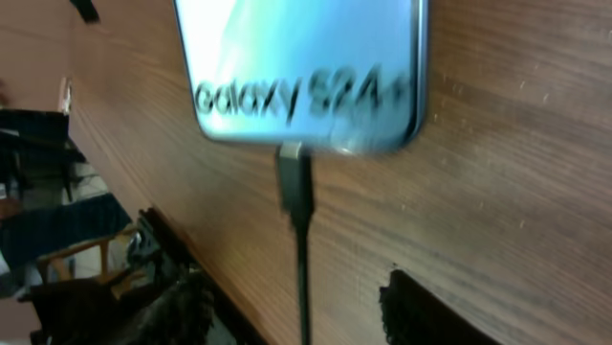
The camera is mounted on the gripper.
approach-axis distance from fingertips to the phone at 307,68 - 0.009 m
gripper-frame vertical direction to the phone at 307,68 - up
